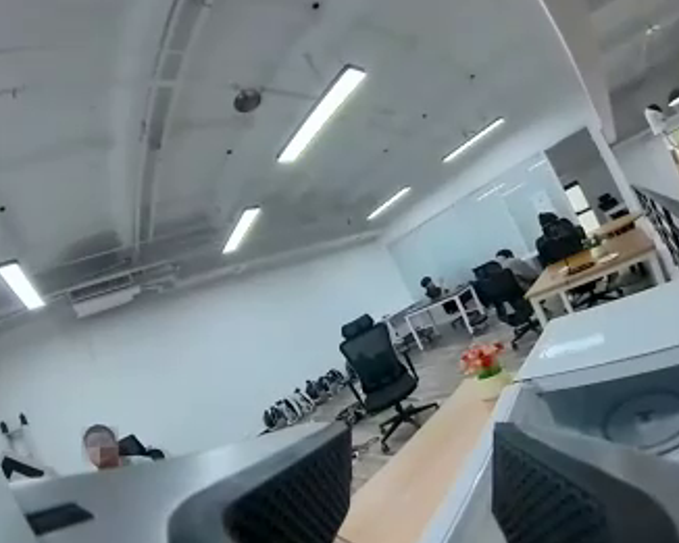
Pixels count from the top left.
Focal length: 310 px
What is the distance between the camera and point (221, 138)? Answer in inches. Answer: 135.6 inches
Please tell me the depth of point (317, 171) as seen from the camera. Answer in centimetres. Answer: 496.9 centimetres
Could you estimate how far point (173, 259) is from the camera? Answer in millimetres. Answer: 4633 millimetres
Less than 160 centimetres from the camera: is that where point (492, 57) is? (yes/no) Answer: no
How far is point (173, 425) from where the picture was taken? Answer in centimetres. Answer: 419.4 centimetres
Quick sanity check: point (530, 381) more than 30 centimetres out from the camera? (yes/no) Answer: yes
